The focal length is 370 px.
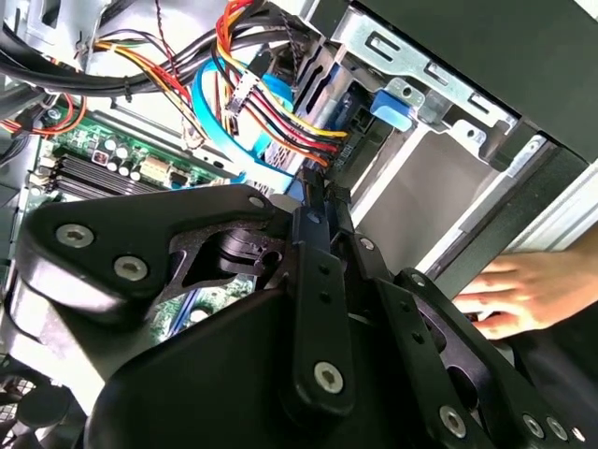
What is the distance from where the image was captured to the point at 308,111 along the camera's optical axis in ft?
0.643

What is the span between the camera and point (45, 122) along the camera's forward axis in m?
0.279

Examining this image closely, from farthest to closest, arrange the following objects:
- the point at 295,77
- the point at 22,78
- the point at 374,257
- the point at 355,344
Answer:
the point at 295,77 > the point at 22,78 > the point at 374,257 > the point at 355,344

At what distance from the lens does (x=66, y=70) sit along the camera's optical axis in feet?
0.683

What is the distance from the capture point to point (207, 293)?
0.393 m

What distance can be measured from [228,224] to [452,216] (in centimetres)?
14.2

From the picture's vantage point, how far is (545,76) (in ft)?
0.441

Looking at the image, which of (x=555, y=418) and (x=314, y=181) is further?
(x=314, y=181)

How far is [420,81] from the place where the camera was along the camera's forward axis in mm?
147

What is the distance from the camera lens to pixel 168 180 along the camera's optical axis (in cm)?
30.7

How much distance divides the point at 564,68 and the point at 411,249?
0.391 ft

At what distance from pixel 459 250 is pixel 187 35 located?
0.235 m

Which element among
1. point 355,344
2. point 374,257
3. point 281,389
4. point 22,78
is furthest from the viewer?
point 22,78

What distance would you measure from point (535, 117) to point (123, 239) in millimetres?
152

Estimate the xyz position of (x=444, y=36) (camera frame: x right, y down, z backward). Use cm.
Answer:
(5.0, -6.3, -12.4)

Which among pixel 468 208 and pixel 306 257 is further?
pixel 468 208

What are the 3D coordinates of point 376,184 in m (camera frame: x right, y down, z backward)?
(0.037, -0.018, -0.175)

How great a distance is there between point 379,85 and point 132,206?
10.7 cm

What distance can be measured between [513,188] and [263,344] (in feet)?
0.466

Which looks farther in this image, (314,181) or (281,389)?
(314,181)

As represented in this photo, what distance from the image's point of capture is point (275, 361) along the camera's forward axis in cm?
7.1

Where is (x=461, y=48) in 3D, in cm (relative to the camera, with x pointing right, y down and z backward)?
(5.7, -6.0, -12.7)

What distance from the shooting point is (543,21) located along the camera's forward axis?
0.124 metres
